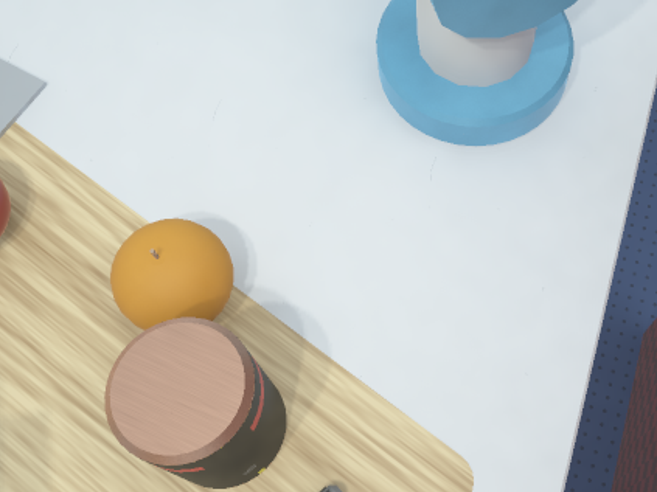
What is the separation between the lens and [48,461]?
537 mm

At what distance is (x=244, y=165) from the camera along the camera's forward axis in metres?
0.60

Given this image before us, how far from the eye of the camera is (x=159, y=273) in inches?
19.83

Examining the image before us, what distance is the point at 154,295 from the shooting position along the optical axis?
50.4 cm

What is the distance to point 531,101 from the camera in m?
0.56

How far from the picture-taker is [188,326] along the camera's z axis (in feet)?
1.45

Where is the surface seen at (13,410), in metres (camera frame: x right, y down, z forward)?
(-0.192, 0.101, 0.552)

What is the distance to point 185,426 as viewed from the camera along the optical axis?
1.388 ft

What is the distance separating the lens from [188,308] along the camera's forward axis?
1.671ft

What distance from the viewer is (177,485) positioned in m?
0.52
